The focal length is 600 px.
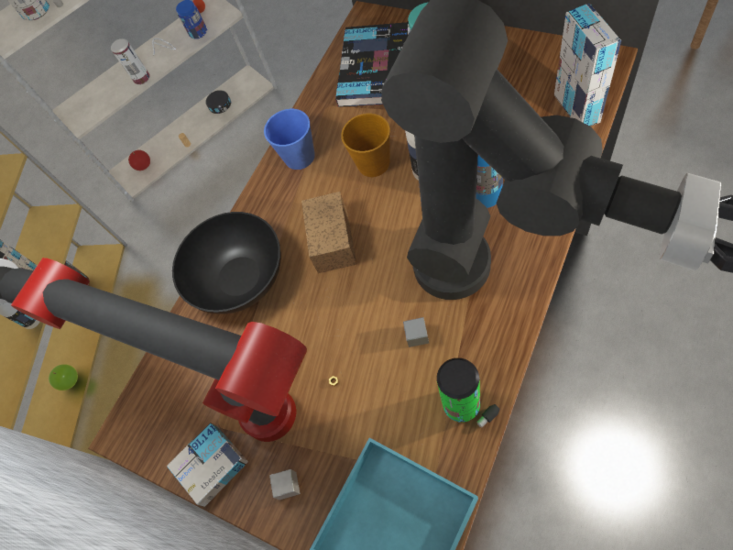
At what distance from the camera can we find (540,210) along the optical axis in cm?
66.5

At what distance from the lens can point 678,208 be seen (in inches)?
24.57

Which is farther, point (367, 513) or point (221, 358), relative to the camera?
point (367, 513)

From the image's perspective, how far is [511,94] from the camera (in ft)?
1.948

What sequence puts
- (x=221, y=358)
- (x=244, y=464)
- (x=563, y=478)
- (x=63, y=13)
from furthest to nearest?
(x=63, y=13), (x=563, y=478), (x=244, y=464), (x=221, y=358)

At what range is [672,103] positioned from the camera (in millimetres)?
1838

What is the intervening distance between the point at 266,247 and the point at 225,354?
0.476 meters

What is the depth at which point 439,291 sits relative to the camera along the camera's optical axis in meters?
0.916

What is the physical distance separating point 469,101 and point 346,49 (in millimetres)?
731

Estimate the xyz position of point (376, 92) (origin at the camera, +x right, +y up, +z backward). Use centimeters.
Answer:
(1.8, 34.4, -113.0)

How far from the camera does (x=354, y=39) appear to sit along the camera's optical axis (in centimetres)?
120.2

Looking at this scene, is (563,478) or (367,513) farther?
(563,478)

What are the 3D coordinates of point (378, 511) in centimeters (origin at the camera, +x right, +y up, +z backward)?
(1.7, -32.2, -81.5)

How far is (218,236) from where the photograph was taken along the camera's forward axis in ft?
3.393

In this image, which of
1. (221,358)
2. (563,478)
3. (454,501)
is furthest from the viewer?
(563,478)

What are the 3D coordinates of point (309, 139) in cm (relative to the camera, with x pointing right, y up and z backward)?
(-10.0, 23.7, -105.2)

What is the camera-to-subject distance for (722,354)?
1.485 meters

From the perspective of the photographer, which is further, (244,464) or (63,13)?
(63,13)

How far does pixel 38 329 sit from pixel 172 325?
1174 mm

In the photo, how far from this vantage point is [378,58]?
1.167 meters

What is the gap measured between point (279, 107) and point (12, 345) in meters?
1.130

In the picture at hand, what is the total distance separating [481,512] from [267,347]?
1.073 m

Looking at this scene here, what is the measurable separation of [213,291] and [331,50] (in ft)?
1.849
